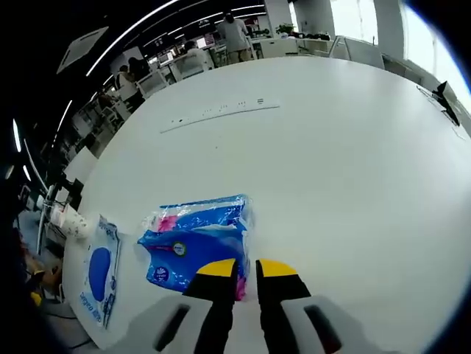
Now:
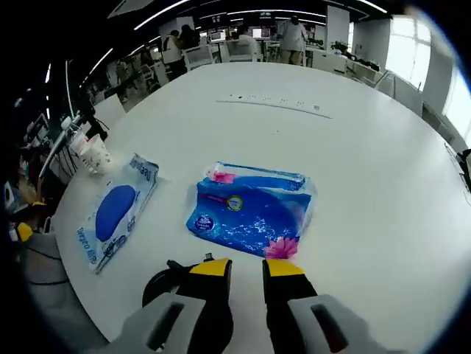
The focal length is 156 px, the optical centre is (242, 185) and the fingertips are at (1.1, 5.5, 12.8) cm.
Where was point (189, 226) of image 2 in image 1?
[149, 279]
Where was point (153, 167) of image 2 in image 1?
[113, 227]
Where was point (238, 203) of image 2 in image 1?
[182, 249]
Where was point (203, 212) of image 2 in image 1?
[157, 263]
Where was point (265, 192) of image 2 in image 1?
[200, 233]
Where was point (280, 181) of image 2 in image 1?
[219, 211]
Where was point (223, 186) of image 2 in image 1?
[163, 236]
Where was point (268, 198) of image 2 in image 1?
[205, 237]
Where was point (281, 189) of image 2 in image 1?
[216, 224]
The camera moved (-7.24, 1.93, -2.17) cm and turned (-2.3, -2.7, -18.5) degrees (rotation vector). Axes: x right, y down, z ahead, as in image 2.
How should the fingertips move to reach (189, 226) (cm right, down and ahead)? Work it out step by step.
Same point in image 1: (149, 279)
Lens distortion: too large to triangulate
Depth ≈ 16.9 cm
Right of the camera ≈ -6.2 cm
Down from the camera ≈ 4.7 cm
Offset = (right, down, depth) - fingertips = (-6.2, 4.7, 16.9) - (1.1, 5.5, 12.8) = (-7.3, -0.8, 4.1) cm
Between the fingers? no
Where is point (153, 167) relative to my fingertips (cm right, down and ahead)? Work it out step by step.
Same point in image 1: (113, 227)
Lens distortion: too large to triangulate
Depth ≈ 21.1 cm
Right of the camera ≈ -13.7 cm
Down from the camera ≈ -2.7 cm
Offset = (right, down, depth) - fingertips = (-13.7, -2.7, 21.1) - (1.1, 5.5, 12.8) = (-14.8, -8.2, 8.3) cm
Between the fingers? no
